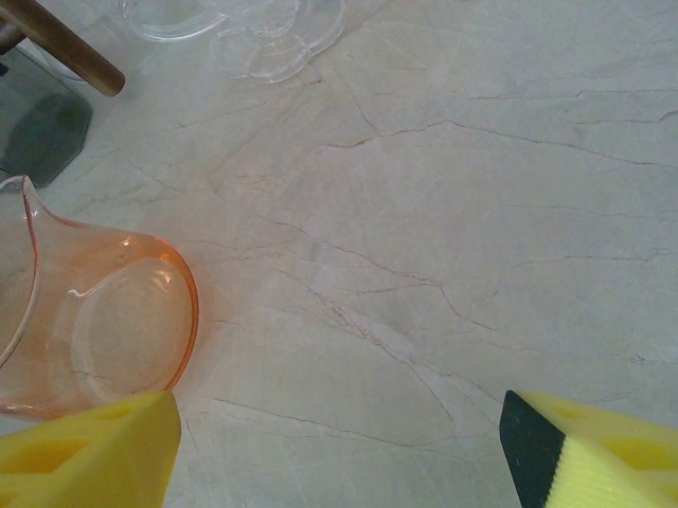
The fingertips would come level with the wooden handle located at column 67, row 55 after a forward move of 21.3 cm.
Relative to the end effector, the wooden handle located at column 67, row 55 falls on the left.
To line up on the wooden handle located at column 67, row 55, the camera view shows the gripper should go up.
